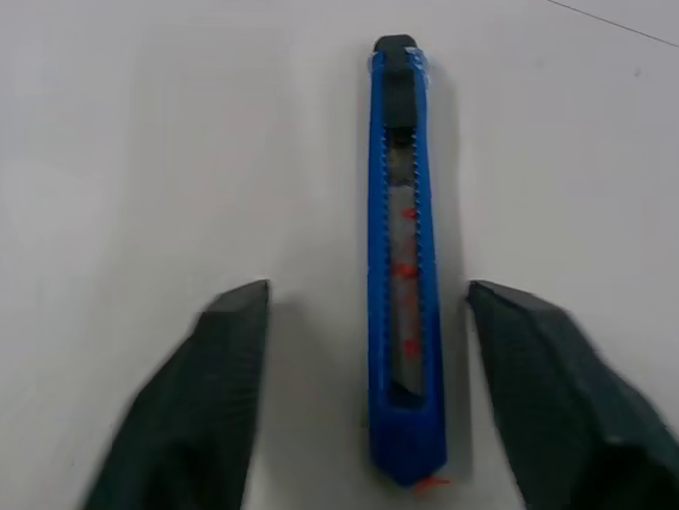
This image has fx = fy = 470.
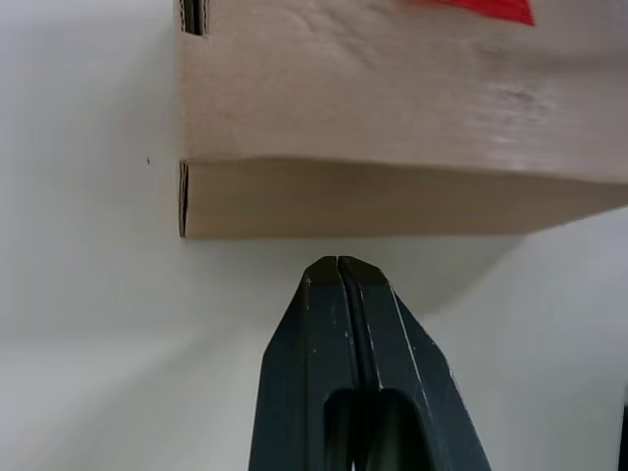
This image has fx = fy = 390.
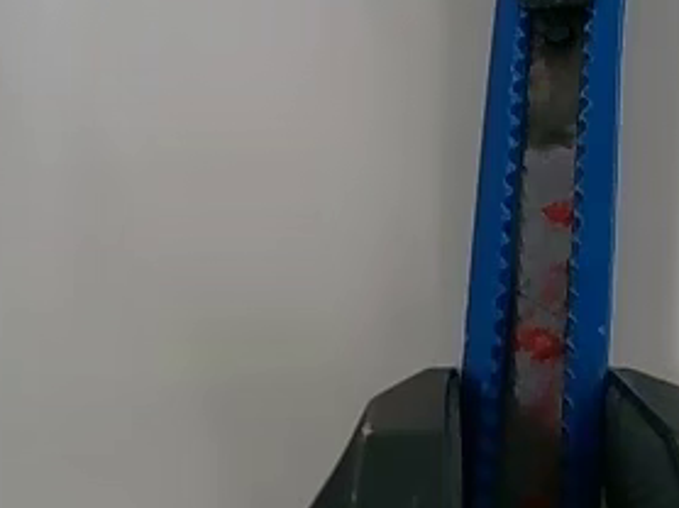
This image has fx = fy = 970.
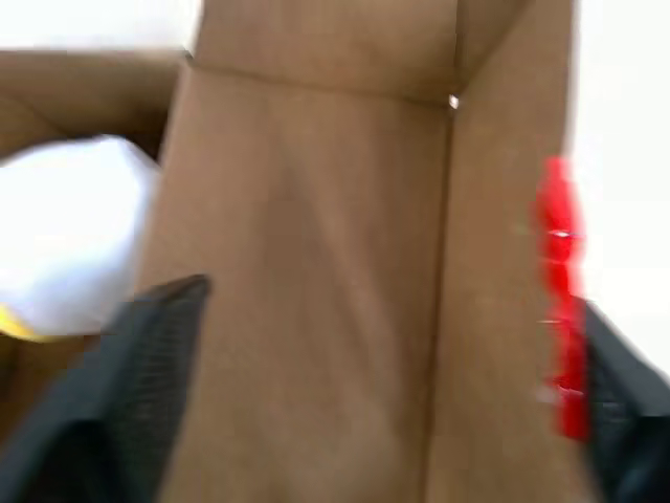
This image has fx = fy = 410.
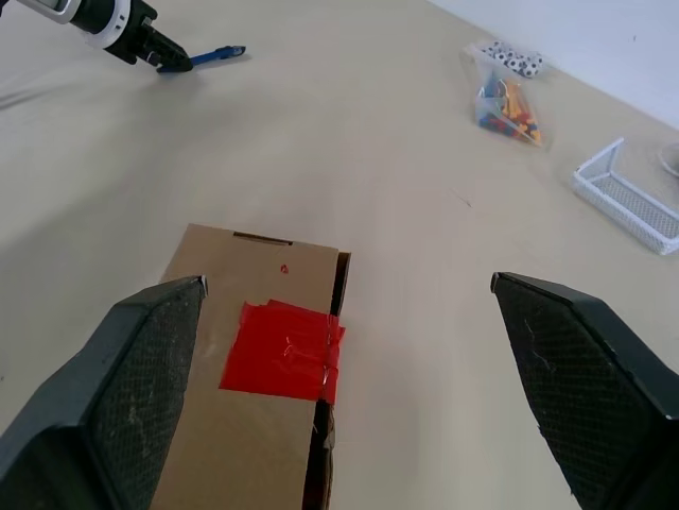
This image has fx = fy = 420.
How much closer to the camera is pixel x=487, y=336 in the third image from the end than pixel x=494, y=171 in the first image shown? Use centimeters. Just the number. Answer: 2
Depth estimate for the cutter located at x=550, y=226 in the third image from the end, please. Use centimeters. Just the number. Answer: 10
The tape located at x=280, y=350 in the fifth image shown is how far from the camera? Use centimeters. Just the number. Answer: 19
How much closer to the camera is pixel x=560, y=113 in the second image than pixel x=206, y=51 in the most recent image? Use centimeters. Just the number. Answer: 45
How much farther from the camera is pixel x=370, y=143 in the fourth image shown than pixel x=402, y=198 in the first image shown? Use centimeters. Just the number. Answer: 6
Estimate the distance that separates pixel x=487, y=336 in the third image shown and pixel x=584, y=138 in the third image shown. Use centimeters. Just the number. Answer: 2
